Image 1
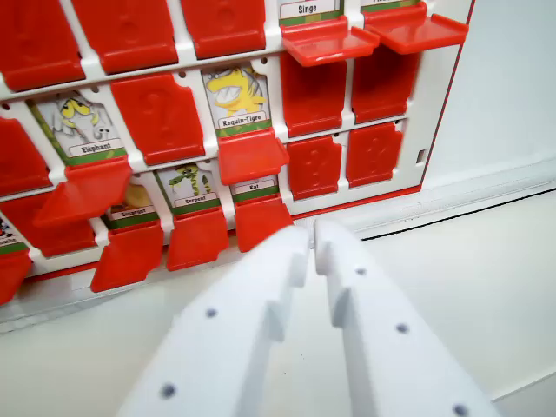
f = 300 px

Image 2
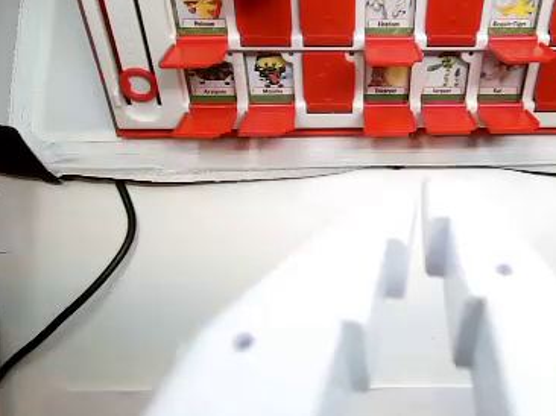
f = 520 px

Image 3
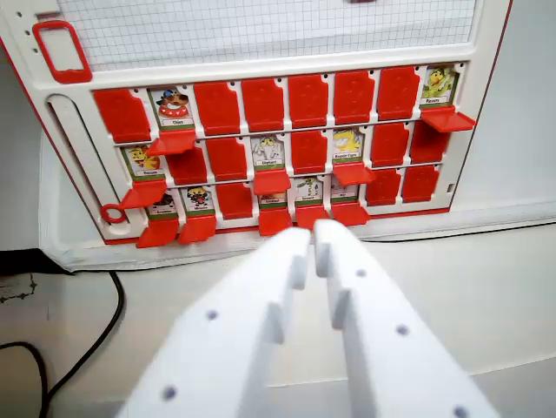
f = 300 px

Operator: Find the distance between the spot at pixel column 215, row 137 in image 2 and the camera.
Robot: approximately 28.5 cm
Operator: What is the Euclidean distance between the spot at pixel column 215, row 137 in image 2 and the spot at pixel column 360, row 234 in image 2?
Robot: approximately 20.9 cm
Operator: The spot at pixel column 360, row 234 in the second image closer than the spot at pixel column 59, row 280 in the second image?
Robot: yes
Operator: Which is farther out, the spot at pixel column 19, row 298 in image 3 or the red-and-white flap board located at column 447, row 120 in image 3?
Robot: the spot at pixel column 19, row 298 in image 3
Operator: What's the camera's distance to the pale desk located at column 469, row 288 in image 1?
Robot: approximately 19.8 cm
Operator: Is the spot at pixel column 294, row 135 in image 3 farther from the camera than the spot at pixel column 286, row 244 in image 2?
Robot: no
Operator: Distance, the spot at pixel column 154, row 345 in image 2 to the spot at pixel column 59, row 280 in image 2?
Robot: approximately 6.5 cm
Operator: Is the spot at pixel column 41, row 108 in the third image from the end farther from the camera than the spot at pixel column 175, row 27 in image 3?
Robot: no
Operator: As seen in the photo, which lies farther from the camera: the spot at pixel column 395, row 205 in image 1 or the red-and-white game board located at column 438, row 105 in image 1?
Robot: the spot at pixel column 395, row 205 in image 1
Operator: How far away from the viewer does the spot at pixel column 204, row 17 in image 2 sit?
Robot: approximately 26.1 cm
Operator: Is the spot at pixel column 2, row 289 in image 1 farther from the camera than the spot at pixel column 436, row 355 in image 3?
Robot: yes
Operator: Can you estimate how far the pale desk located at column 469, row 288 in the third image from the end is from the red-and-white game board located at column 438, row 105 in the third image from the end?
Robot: approximately 12.6 cm
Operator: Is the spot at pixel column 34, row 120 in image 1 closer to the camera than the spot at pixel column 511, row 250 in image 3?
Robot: yes
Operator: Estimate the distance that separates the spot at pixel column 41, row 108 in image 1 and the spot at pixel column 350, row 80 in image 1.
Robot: approximately 12.2 cm
